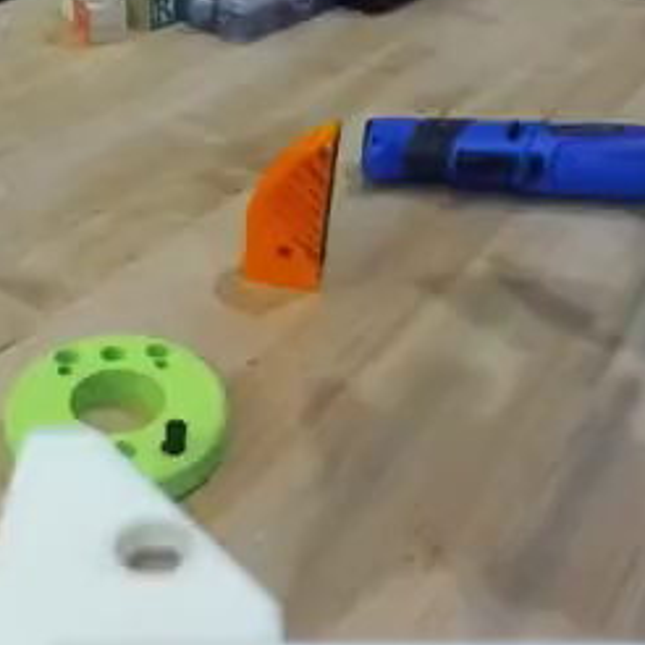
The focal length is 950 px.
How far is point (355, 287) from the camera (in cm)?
48.9
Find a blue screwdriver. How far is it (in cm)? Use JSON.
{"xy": [530, 158], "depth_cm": 55.1}
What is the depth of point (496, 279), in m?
0.507
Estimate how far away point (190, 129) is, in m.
0.611
